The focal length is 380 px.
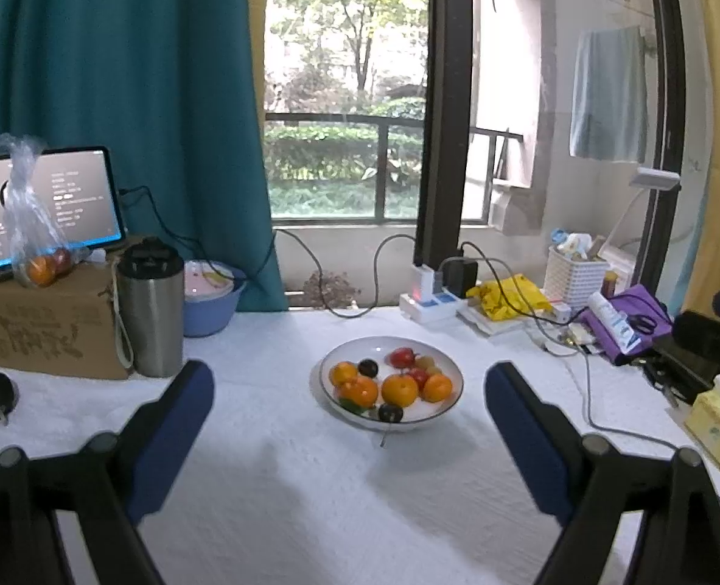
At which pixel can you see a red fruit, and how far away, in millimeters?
[62,259], 362 millimeters

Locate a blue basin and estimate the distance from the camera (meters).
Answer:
(212, 305), 0.495 meters

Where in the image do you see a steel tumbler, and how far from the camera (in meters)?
[151,318], 0.388 meters

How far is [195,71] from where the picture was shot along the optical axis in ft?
1.377

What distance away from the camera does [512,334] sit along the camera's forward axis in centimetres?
59.6

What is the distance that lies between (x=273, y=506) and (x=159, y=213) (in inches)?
20.66

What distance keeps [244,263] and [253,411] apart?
0.857ft

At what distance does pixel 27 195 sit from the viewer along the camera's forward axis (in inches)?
12.85

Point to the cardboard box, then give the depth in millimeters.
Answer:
(45,324), 343 millimeters

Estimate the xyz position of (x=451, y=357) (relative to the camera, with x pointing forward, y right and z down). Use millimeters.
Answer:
(539, 137, 97)

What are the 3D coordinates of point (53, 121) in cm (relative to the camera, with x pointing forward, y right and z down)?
(39.4, -48.8, -26.3)

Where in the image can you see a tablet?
[51,208]

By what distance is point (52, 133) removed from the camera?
1.319 ft

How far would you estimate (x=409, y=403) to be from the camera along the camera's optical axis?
0.414 m

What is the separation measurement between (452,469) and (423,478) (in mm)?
33

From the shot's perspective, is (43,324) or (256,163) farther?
(256,163)

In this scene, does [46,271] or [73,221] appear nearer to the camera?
[46,271]

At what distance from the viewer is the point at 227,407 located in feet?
1.329

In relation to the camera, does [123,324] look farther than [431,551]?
Yes

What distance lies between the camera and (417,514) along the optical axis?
11.62 inches

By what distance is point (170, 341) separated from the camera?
0.419 metres

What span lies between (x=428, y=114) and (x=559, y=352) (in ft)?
1.640

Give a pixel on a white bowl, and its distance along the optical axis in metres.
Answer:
(445, 403), 0.422 metres
